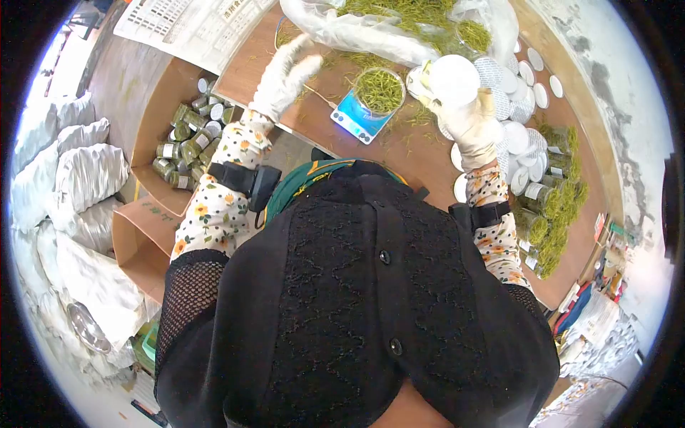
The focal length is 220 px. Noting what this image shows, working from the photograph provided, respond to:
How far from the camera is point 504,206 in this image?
29.2 centimetres

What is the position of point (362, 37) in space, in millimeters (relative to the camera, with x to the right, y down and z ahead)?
(38, -368, 361)

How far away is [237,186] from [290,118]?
23.8 centimetres

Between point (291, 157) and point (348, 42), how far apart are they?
0.93 m

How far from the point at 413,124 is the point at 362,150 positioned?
0.441ft

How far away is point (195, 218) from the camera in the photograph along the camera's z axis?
0.800 feet

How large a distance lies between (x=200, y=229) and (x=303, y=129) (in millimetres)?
313

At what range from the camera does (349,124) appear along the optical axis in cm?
45.0

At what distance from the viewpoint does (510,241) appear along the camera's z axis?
11.15 inches

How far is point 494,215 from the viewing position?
29.9 centimetres

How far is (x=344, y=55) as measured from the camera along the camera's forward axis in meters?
0.41

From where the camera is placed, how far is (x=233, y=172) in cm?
26.9

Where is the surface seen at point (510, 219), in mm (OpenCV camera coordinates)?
(273, 16, 286)

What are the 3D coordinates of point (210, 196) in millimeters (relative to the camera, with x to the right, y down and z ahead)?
(-180, -18, 253)

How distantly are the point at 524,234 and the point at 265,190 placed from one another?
0.61 metres

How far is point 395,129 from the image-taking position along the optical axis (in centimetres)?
46.1

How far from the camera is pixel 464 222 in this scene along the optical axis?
0.32 metres
